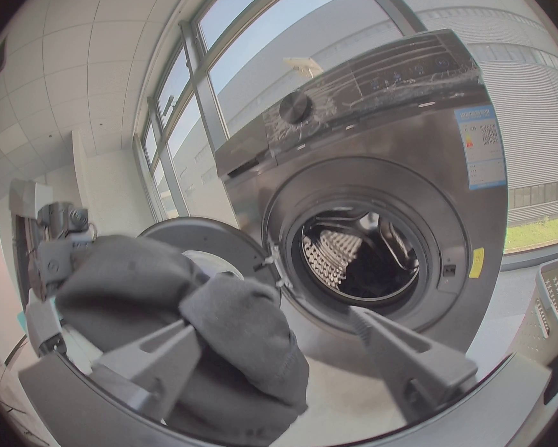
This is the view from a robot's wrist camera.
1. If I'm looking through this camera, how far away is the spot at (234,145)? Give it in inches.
About 14.6 inches from the camera.
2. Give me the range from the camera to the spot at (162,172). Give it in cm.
Somewhere near 248.2 centimeters.
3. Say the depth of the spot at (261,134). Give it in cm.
31.0 centimeters, roughly.
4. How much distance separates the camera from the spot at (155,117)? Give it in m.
Close to 2.050 meters.
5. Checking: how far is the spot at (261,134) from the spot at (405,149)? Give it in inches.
It's about 10.2 inches.
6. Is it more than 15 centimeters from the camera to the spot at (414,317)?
Yes
